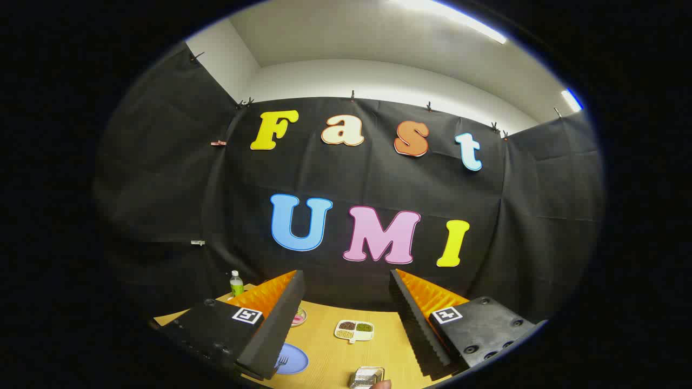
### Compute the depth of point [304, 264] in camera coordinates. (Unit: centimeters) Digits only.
87.1

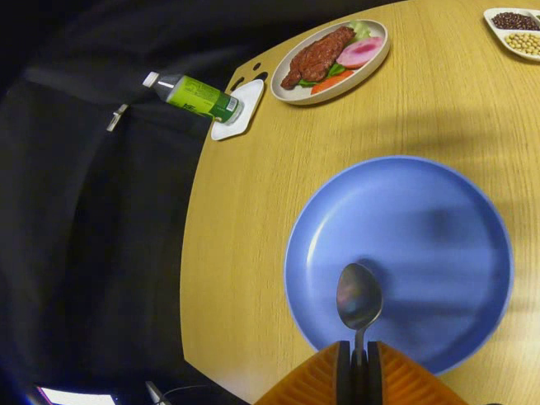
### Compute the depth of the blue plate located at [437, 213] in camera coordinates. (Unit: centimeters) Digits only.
18.4

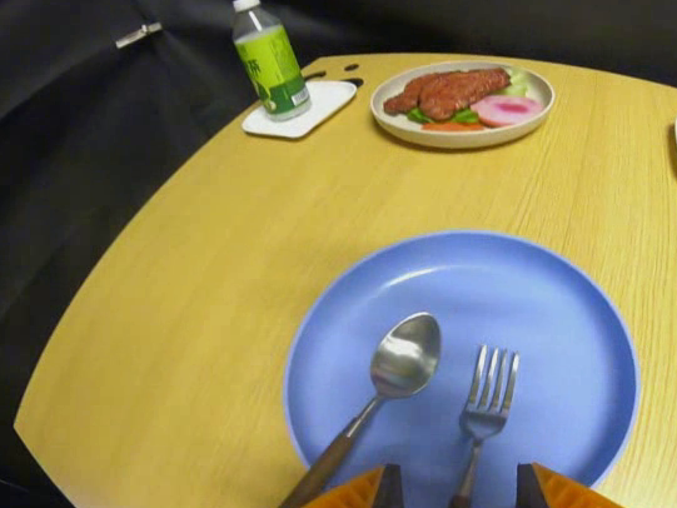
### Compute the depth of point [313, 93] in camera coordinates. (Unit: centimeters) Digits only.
58.1

